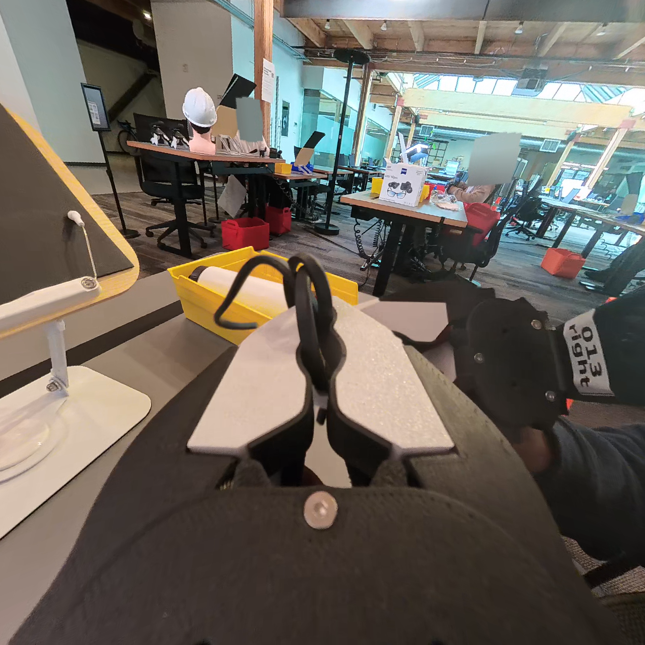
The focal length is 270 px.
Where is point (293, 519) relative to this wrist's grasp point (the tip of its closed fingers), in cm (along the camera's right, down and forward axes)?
(-0.5, 4.5, -9.5)

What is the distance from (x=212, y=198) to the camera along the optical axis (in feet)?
15.591

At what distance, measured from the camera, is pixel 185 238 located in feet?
7.981

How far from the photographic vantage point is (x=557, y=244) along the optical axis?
4.610m

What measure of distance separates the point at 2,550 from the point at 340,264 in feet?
9.344

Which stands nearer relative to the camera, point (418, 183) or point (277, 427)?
point (277, 427)

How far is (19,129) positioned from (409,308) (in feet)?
1.435

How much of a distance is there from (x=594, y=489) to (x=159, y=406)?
45.8cm

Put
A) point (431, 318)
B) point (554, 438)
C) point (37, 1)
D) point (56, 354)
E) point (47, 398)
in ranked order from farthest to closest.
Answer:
1. point (37, 1)
2. point (47, 398)
3. point (56, 354)
4. point (554, 438)
5. point (431, 318)

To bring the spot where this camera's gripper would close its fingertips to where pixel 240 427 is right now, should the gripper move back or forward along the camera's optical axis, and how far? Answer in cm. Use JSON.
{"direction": "back", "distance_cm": 7.5}

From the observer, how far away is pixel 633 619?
0.189 m

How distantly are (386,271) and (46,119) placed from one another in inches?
213.53

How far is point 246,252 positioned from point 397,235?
1.329 meters

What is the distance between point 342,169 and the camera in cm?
481.9

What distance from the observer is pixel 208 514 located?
48mm

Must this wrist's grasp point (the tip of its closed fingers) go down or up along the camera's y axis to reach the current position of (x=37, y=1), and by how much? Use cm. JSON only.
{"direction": "up", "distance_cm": 441.1}

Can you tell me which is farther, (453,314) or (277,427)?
(453,314)

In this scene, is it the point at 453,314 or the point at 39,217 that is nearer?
the point at 453,314

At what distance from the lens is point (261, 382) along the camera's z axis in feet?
0.262

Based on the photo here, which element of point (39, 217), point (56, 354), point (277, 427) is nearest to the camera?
point (277, 427)

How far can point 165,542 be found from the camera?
45mm

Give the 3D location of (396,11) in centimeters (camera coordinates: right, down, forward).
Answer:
(84.8, -354.6, 308.3)

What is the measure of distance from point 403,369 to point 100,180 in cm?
592.4

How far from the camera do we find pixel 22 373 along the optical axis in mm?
377

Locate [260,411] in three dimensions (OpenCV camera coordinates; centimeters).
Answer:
(-1.6, 2.4, 7.2)

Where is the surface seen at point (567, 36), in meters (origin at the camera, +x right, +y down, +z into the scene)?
(3.933, -4.597, 4.343)

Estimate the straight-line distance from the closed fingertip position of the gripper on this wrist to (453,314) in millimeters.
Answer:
81
